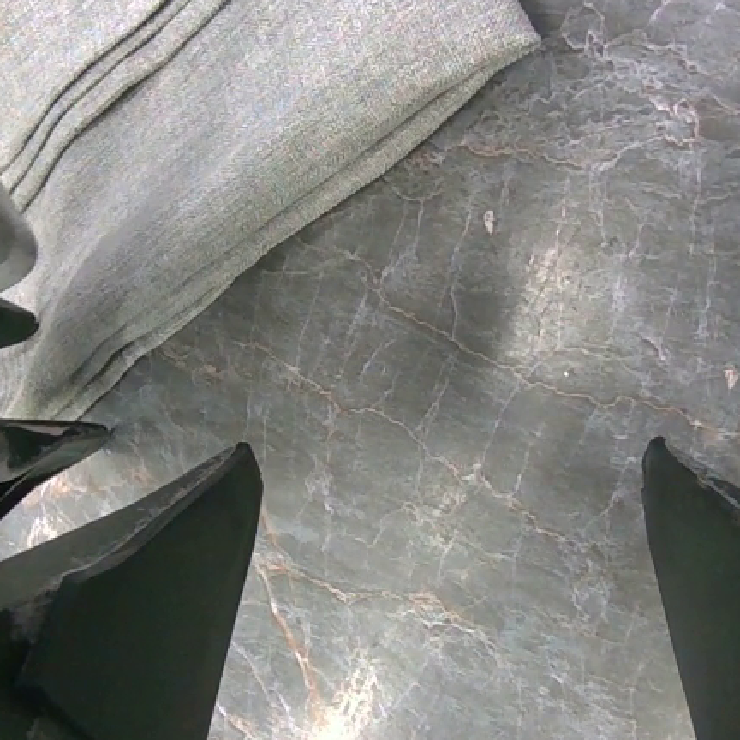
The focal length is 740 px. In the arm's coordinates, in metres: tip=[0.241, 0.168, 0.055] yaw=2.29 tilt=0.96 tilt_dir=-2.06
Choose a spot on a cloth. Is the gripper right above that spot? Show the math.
Cloth: at (185, 100)
Going straight down, the gripper lands at: (535, 439)
Error right in the picture ~ -0.123 m
Error up in the picture ~ 0.107 m
Picture right, in the arm's axes = (cos(yaw), sin(yaw)) = (cos(2.29), sin(2.29)) = (-0.659, 0.752)
Picture up, in the arm's axes = (-sin(yaw), cos(yaw)) = (-0.752, -0.659)
Move = error right * picture right + error up * picture up = -0.123 * (-0.659, 0.752) + 0.107 * (-0.752, -0.659) = (0.001, -0.163) m
Goal = tip + move = (0.241, 0.168) + (0.001, -0.163) = (0.242, 0.005) m
Distance to move = sqrt(0.001**2 + (-0.163)**2) = 0.163 m
Lined up (within 0.02 m)? 0.163 >= 0.02, so no
